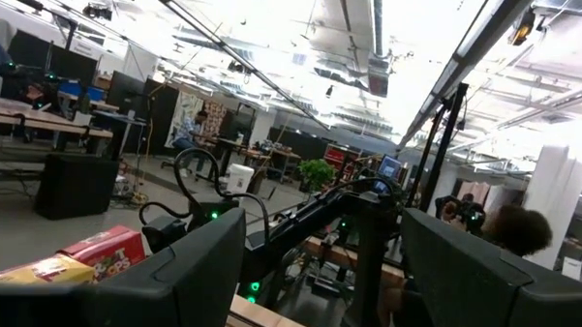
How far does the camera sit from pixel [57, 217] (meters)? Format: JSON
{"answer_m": 2.69}
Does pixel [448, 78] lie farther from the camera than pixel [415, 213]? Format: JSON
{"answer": true}
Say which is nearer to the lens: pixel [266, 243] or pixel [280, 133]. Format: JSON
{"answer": "pixel [266, 243]"}
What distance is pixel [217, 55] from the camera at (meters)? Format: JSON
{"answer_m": 5.51}
